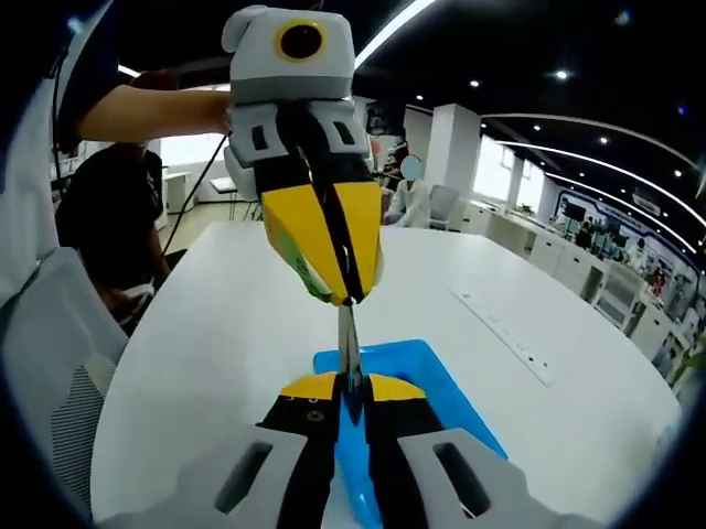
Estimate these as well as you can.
nearest pick (the surface at (461, 395), the surface at (188, 345)): The surface at (461, 395)
the surface at (434, 175) z distance from camera: 154.7 inches
depth to the surface at (490, 326): 14.1 inches
farther of the surface at (457, 168) and the surface at (432, 301): The surface at (457, 168)
the surface at (263, 320) observed depth: 12.0 inches
